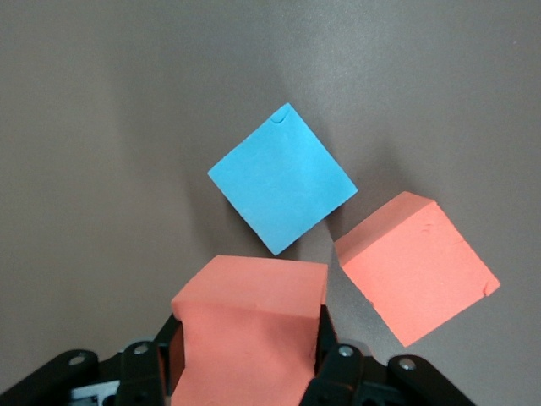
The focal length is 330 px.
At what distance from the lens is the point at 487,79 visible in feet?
0.71

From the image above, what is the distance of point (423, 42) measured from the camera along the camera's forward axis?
0.22 meters

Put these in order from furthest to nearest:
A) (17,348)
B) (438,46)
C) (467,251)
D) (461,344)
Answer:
(17,348) → (461,344) → (438,46) → (467,251)

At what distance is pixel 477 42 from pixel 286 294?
209mm

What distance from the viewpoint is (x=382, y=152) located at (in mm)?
229

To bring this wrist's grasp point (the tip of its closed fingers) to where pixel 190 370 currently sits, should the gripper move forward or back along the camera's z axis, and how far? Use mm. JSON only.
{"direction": "back", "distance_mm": 28}

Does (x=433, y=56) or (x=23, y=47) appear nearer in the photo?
(x=433, y=56)

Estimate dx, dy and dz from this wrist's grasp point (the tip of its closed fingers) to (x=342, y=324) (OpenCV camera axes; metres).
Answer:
(0.063, 0.026, 0.082)

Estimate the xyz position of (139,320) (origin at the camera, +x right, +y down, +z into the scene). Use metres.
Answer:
(-0.108, 0.093, 0.264)

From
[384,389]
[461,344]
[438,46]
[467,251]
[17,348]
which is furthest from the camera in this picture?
[17,348]

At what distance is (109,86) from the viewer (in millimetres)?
244

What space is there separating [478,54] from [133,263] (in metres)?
0.29

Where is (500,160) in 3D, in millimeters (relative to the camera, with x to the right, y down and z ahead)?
(155, -32, 221)

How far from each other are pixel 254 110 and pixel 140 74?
8.9cm

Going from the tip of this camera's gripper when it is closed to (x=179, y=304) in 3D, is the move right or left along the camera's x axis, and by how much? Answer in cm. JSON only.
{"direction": "left", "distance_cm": 2.8}

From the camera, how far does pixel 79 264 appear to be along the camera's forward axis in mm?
264

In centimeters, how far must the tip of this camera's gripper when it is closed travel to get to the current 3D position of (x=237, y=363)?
3.3

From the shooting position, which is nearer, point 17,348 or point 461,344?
point 461,344

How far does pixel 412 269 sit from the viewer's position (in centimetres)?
17.7

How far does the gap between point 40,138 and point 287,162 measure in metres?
0.21

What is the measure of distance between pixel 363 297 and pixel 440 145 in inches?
4.74

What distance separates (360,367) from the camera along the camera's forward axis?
0.11m

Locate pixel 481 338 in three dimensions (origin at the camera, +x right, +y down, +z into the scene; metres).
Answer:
(0.152, 0.096, 0.237)

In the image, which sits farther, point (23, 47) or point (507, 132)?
point (23, 47)

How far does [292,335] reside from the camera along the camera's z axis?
0.12 meters

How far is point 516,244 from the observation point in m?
0.23

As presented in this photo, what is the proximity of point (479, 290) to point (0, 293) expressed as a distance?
1.169ft
